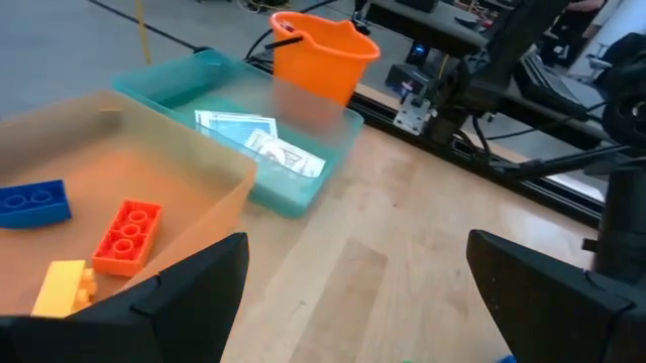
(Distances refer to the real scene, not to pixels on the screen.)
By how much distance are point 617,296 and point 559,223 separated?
55.3cm

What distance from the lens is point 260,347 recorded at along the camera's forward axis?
244 millimetres

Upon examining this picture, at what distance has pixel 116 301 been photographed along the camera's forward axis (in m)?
0.062

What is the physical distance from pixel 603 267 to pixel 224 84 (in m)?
0.498

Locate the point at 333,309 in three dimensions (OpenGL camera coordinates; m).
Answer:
(0.007, -0.109, -0.287)

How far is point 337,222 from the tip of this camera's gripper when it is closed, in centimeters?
26.5

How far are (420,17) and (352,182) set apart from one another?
0.633 metres

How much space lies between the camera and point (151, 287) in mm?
68

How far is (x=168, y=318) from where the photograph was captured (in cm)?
6.3

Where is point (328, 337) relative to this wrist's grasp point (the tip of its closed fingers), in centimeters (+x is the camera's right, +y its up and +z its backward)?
(-0.8, -10.5, -15.6)

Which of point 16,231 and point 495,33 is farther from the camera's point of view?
point 495,33

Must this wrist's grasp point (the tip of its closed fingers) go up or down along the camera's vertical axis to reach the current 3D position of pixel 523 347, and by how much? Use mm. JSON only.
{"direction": "down", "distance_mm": 21}

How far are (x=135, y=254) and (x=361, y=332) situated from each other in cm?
19.5

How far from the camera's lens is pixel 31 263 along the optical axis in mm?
242

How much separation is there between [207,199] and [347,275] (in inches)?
6.45

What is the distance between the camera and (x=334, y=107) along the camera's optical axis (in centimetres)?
45.4

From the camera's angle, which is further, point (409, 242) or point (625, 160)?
point (409, 242)

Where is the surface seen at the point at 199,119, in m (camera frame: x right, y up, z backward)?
(-0.150, 0.078, -0.387)

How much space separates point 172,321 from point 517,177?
590 mm

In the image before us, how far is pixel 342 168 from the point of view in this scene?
1.496 feet

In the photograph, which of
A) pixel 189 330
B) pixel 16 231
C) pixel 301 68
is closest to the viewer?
pixel 189 330

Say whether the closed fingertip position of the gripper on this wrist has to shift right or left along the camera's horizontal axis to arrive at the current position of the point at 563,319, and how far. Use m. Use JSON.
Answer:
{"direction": "right", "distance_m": 0.040}

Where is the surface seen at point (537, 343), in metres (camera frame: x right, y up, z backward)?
(0.050, -0.037, -0.076)

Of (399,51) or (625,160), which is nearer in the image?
(625,160)

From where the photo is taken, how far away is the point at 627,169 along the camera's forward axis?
0.827 feet

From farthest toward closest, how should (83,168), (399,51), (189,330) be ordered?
(399,51) → (83,168) → (189,330)

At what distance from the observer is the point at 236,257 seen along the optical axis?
0.313 feet
